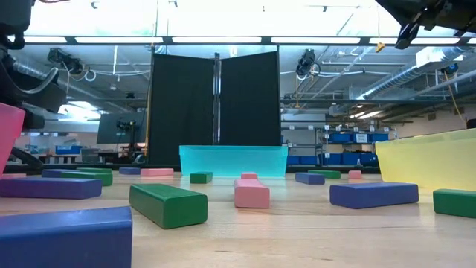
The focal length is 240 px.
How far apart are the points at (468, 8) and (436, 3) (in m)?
0.04
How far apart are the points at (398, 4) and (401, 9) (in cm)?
2.0
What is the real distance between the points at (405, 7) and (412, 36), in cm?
7.5
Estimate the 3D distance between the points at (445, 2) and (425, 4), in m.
0.02
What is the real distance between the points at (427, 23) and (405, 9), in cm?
4.0
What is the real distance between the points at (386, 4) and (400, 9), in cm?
2.3
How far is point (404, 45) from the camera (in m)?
0.43
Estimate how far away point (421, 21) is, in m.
0.40
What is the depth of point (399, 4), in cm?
36.7
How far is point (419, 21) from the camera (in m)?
0.39
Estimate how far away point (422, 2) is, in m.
0.34
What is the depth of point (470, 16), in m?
0.34
